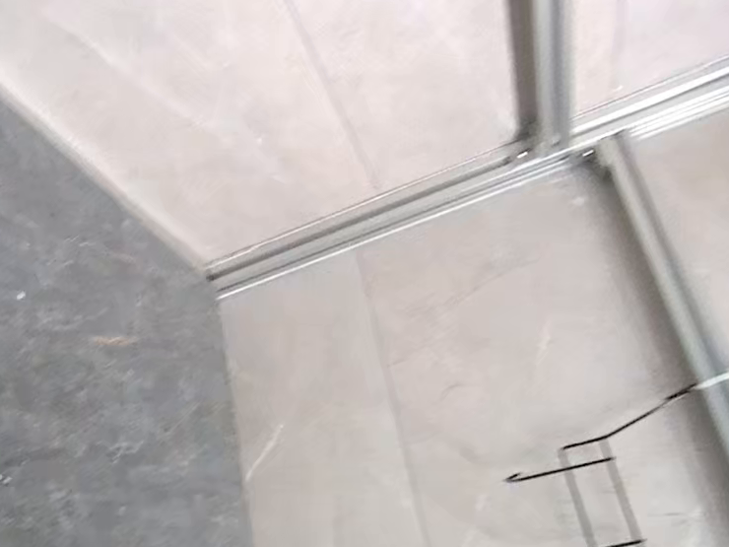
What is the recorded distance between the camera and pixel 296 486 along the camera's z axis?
2.546 ft

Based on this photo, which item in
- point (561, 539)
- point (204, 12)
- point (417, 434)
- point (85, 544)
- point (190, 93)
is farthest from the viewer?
point (417, 434)

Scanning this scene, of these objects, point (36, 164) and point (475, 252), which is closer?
point (36, 164)

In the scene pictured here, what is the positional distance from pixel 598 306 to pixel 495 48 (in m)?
0.274

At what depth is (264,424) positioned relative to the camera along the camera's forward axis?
0.813 meters

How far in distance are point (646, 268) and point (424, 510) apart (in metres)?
0.327

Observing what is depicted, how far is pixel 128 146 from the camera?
0.633m

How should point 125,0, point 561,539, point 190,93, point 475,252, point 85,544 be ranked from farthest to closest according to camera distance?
point 475,252 > point 561,539 > point 190,93 > point 125,0 > point 85,544

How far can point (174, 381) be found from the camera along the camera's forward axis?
639 millimetres

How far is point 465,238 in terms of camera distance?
842mm

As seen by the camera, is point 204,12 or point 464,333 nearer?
point 204,12

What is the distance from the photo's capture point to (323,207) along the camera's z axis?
82.0 cm

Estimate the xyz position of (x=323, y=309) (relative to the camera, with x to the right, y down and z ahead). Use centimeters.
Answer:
(-5.6, 4.3, 85.3)

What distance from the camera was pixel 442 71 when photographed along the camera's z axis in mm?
684

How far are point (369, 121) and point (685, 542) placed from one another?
47.4cm

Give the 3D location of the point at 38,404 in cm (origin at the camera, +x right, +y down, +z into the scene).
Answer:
(-22.6, 8.3, 42.1)

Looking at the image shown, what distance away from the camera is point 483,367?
78.1cm

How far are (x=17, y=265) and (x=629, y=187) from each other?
24.39 inches

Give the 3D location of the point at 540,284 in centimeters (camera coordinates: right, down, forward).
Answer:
(18.2, 1.5, 79.9)

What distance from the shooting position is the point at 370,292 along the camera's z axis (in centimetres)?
84.8

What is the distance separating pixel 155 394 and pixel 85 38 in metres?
0.292

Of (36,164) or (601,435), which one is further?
(601,435)

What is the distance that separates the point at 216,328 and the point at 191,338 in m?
0.085
